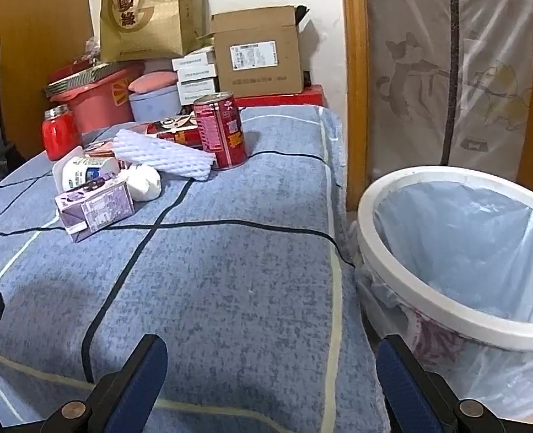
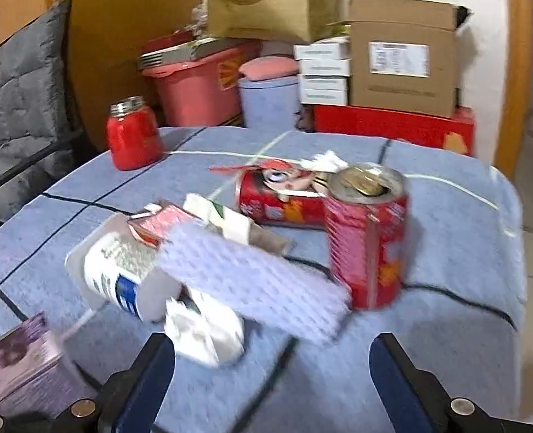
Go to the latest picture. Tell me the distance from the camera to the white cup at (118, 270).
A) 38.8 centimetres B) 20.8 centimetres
B) 20.8 centimetres

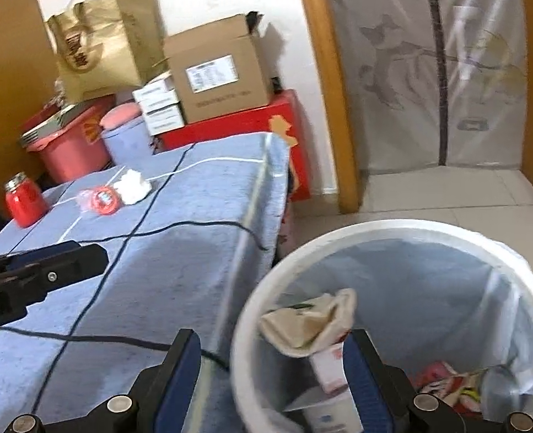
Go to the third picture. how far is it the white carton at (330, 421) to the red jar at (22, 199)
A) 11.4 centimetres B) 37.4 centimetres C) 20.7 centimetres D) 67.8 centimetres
D) 67.8 centimetres

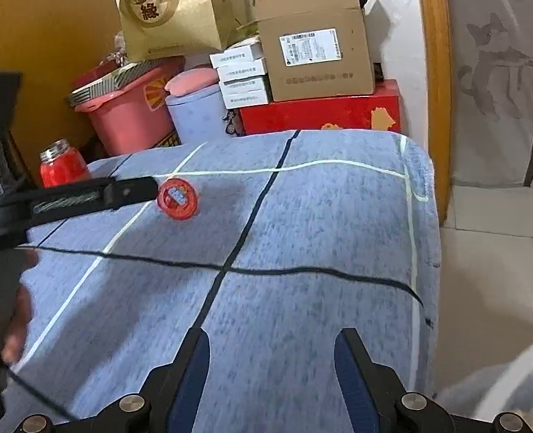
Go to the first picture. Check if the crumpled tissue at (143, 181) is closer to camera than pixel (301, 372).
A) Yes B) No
B) No

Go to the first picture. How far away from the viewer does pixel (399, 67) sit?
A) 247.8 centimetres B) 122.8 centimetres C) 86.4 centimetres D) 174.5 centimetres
B) 122.8 centimetres

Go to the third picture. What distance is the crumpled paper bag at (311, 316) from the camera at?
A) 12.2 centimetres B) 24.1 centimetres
B) 24.1 centimetres

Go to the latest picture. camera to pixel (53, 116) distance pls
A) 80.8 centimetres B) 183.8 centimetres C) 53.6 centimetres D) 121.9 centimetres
A) 80.8 centimetres

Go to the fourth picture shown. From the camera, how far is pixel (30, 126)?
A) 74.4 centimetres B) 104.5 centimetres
A) 74.4 centimetres

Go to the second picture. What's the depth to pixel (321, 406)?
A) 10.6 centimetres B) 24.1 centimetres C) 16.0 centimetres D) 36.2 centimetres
C) 16.0 centimetres

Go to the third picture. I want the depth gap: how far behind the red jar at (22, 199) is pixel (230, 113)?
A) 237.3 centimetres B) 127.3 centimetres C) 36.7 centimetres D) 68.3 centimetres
C) 36.7 centimetres

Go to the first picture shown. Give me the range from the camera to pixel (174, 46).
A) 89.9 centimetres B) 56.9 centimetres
A) 89.9 centimetres

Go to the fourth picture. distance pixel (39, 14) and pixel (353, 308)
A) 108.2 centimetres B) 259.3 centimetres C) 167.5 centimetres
A) 108.2 centimetres

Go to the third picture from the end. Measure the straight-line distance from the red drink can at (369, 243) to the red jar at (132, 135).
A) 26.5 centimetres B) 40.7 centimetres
B) 40.7 centimetres

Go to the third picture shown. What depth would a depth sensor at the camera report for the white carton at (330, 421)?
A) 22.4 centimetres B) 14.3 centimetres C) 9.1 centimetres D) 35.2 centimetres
A) 22.4 centimetres

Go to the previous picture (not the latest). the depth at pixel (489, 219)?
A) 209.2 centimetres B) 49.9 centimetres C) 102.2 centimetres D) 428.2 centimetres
C) 102.2 centimetres

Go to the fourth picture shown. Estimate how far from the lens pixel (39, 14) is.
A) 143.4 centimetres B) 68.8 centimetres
B) 68.8 centimetres

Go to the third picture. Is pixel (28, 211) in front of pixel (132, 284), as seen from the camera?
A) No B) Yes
A) No

